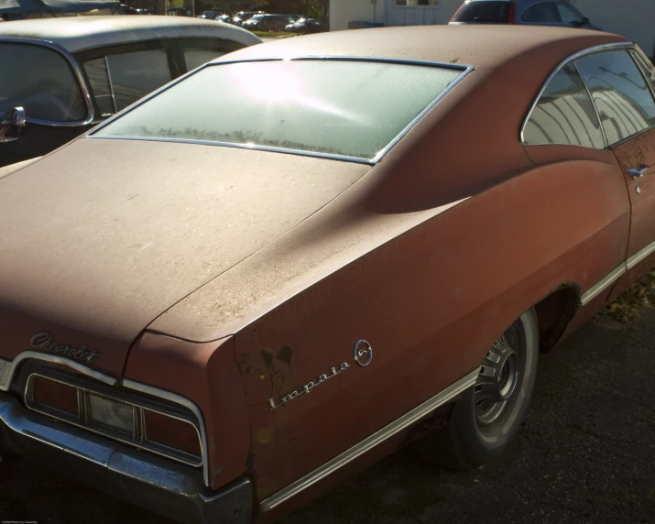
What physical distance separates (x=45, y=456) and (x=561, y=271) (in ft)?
5.90

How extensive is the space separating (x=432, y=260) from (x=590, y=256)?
41.0 inches

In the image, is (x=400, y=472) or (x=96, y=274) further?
(x=400, y=472)

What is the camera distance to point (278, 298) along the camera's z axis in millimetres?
1952

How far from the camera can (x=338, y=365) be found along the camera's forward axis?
198 cm

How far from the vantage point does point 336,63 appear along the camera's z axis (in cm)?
316

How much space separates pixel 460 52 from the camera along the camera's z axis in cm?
302

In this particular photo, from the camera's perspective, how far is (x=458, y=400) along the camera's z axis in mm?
2475

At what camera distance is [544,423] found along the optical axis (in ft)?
10.3

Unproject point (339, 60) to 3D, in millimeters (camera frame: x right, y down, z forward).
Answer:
(48, -808, 3178)

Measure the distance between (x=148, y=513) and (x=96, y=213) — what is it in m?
0.98

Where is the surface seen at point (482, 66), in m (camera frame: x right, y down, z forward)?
(0.56, -0.71, 2.88)

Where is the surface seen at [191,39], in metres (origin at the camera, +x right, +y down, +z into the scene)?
(-1.01, -1.65, 5.88)

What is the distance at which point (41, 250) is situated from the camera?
7.53 ft

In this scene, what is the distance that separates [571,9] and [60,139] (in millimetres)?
13294

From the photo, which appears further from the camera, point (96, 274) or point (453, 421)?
point (453, 421)

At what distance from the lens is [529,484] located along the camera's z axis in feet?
9.02

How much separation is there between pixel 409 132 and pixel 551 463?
1309 millimetres

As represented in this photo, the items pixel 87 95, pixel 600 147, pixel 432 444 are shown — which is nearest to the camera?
pixel 432 444

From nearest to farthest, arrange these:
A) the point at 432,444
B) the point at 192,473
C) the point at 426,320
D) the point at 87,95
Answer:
1. the point at 192,473
2. the point at 426,320
3. the point at 432,444
4. the point at 87,95

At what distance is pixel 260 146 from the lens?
2.80 metres

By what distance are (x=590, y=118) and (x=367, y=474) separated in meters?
1.77

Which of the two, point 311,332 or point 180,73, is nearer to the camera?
point 311,332
